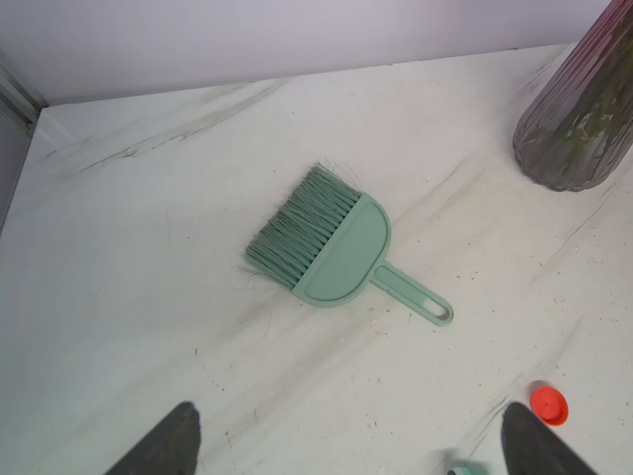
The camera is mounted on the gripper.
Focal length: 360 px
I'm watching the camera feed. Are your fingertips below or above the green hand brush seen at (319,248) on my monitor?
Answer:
Below.
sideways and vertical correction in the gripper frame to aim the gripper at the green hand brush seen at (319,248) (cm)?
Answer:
Left 3.5 cm; down 9.0 cm.
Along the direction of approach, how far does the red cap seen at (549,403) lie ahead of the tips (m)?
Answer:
0.132 m.
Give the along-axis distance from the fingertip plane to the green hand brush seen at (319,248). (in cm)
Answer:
23.4 cm.
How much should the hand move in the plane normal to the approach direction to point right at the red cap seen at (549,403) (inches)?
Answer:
Right 6.2 in; down 6.5 in.
